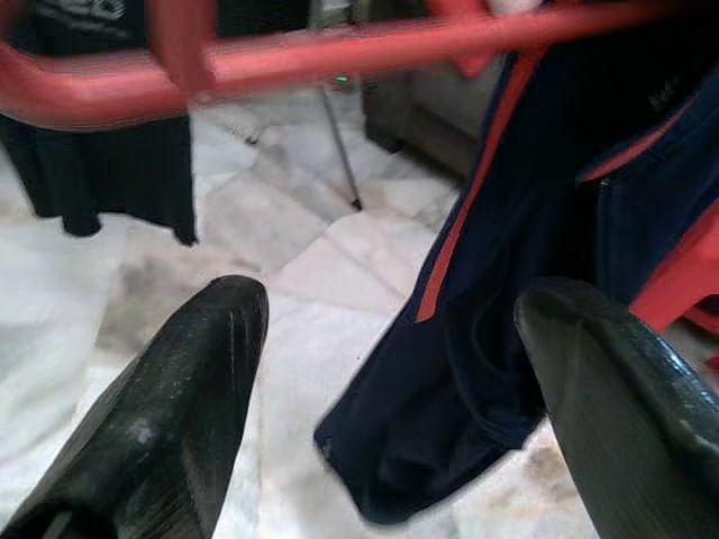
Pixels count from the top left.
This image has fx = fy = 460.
[request] camera to point (233, 404) distance pls
Options: 0.046m | 0.077m | 0.128m
[reply] 0.077m
[request] Find the depth of point (37, 431).
Options: 0.747m | 0.350m
[reply] 0.747m
[request] Looking at this photo, would you say point (27, 480) is nearer to the camera than point (370, 244)?
Options: Yes | No
[reply] Yes
